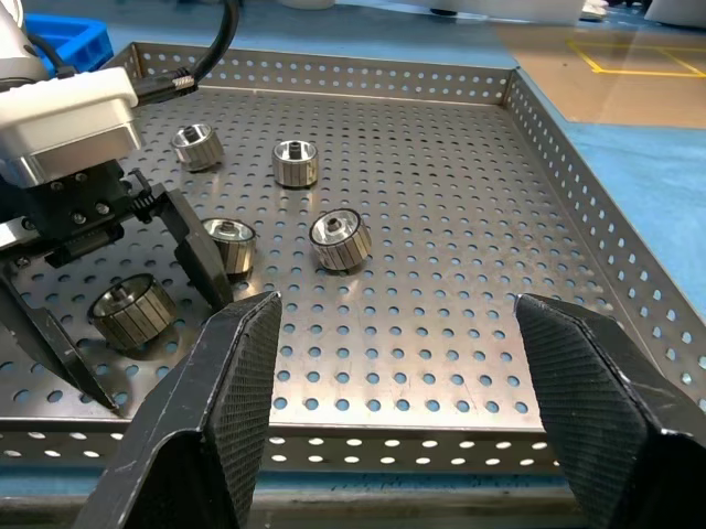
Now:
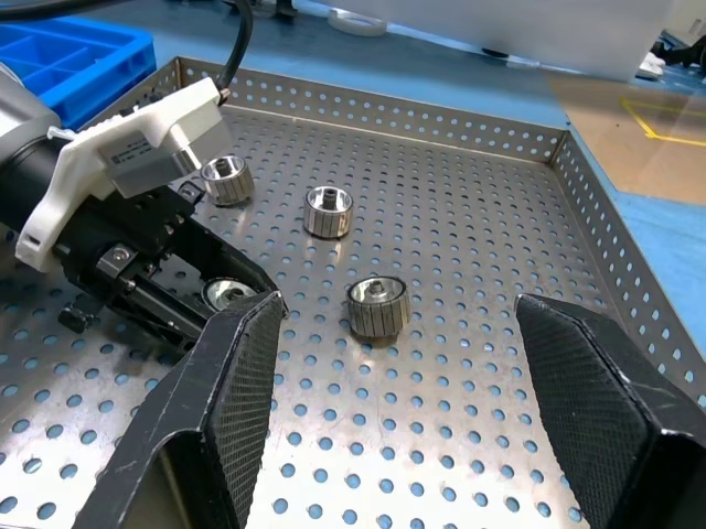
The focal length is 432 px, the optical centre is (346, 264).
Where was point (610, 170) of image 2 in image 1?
[560, 104]
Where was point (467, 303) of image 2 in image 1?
[433, 229]
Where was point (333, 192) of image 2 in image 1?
[297, 144]
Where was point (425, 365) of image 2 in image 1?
[399, 282]
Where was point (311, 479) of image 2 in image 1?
[305, 383]
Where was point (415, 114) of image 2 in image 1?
[369, 71]
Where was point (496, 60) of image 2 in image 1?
[445, 18]
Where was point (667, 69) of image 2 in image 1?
[611, 10]
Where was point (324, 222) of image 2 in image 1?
[293, 171]
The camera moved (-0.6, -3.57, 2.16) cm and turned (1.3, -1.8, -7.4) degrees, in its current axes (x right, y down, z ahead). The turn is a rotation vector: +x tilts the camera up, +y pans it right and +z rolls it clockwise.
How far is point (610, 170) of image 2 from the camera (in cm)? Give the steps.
In image 1: (560, 104)
Lens distortion: small
Without the rotation = (560, 104) rotated by (-1.3, 1.8, 7.4) degrees = (594, 142)
Disparity in y = 142 − 170 = -28 px
Pixels from centre = 142 − 264 = -122 px
Depth = (focal length × move down − pixels from centre × move ahead) / disparity = (432 × (-3.57) − (-122) × 2.16) / (-28) = (-1542.24 − (-263.52)) / (-28) = -1278.72 / (-28) = 45.7 cm
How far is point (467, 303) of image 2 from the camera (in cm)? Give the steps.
In image 1: (433, 229)
Lens distortion: small
Without the rotation = (433, 229) rotated by (-1.3, 1.8, 7.4) degrees = (450, 251)
Disparity in y = 251 − 303 = -52 px
Pixels from centre = 251 − 264 = -13 px
Depth = (focal length × move down − pixels from centre × move ahead) / disparity = (432 × (-3.57) − (-13) × 2.16) / (-52) = (-1542.24 − (-28.08)) / (-52) = -1514.16 / (-52) = 29.1 cm
